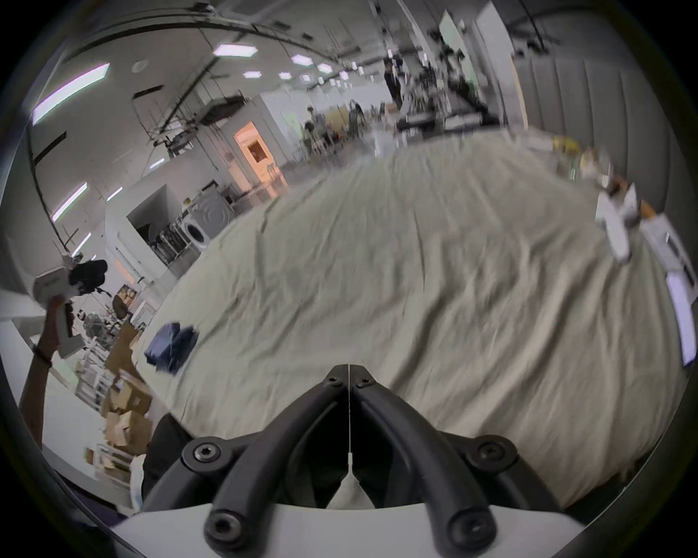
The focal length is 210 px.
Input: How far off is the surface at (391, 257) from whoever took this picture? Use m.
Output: 0.336 meters.
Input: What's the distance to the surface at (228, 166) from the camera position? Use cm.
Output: 582.9 centimeters.
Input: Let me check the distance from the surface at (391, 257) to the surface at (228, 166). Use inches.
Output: 317.4 inches.
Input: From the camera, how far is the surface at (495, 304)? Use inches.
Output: 8.1 inches.
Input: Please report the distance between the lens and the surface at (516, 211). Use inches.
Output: 11.0 inches.
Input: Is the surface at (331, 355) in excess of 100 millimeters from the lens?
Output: Yes.
